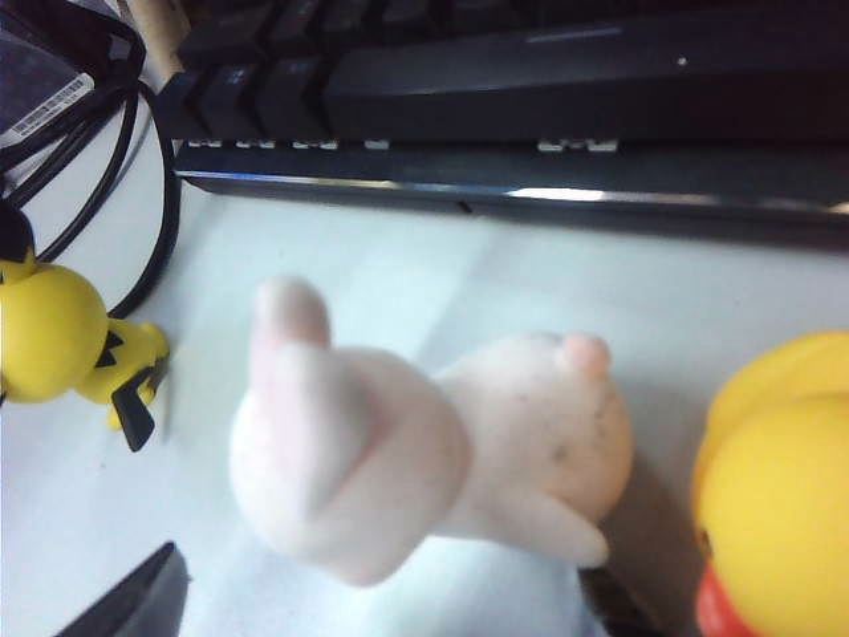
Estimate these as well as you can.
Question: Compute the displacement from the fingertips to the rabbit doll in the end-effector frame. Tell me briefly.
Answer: Looks like 0.006 m right, 0.024 m up and 0.003 m back.

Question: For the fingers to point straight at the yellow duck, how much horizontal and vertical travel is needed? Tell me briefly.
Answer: Shift it 0.045 m right and 0.034 m up.

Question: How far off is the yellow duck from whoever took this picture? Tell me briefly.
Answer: The depth is 0.062 m.

